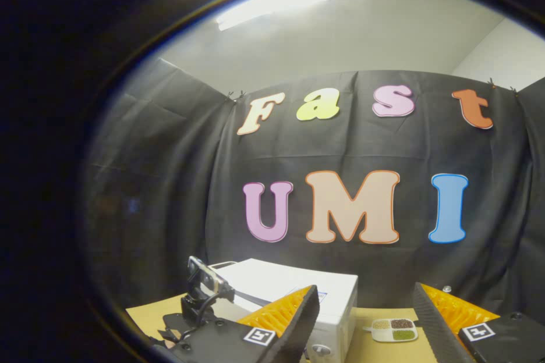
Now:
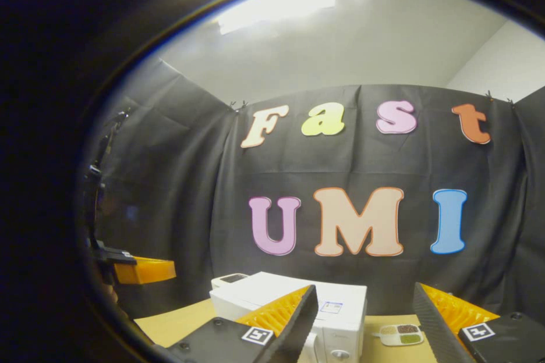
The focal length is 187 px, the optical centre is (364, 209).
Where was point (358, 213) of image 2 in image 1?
[352, 197]
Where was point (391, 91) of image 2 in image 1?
[389, 76]
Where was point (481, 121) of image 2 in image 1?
[483, 107]
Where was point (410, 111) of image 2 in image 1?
[407, 95]
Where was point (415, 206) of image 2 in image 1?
[412, 190]
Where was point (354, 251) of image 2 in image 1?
[347, 237]
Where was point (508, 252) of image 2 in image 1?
[511, 243]
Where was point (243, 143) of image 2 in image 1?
[239, 131]
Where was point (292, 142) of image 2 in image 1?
[286, 127]
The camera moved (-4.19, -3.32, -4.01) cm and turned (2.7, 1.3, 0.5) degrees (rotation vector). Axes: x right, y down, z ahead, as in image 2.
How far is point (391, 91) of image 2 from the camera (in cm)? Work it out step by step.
In image 1: (389, 76)
Lens distortion: too large to triangulate
Depth by eye ≈ 83.8 cm
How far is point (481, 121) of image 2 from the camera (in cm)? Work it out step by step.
In image 1: (483, 107)
Lens distortion: too large to triangulate
Depth by eye ≈ 75.9 cm
